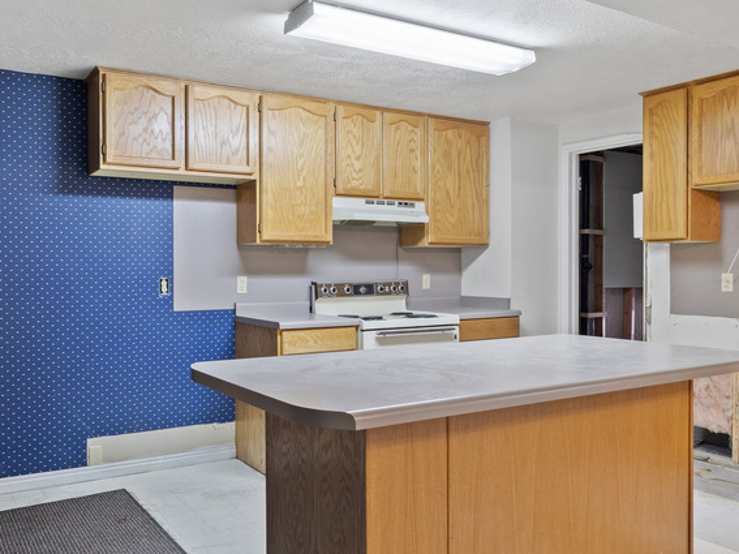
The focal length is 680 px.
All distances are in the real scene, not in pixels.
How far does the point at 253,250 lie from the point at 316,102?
1.06 metres

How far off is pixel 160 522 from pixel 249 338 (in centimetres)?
132

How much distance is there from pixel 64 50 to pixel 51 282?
130 cm

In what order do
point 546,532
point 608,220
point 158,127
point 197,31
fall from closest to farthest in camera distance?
point 546,532 < point 197,31 < point 158,127 < point 608,220

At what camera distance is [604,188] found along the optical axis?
258 inches

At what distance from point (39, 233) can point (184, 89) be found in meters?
1.17

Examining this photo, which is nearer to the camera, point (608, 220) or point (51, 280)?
point (51, 280)

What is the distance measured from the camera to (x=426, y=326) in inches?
176

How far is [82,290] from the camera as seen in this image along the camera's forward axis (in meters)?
3.91

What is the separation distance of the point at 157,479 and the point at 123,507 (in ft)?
1.61

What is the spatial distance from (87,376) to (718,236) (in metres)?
3.90

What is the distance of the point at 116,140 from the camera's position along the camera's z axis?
365 centimetres

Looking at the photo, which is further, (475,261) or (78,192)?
(475,261)

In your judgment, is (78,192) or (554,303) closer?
(78,192)

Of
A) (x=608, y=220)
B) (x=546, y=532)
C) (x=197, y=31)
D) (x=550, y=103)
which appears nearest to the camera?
(x=546, y=532)

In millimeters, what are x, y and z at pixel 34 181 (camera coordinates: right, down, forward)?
(-1900, -539, 3752)

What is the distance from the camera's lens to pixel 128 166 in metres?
3.69

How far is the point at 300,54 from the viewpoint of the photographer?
3413mm

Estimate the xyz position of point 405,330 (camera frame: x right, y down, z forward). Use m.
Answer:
(0.23, 0.34, 4.40)

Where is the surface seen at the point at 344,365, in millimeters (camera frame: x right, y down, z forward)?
(-88, 302, 2328)

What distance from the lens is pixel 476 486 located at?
81.1 inches

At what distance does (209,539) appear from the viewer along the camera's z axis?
306cm

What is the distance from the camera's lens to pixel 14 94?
3.69 meters
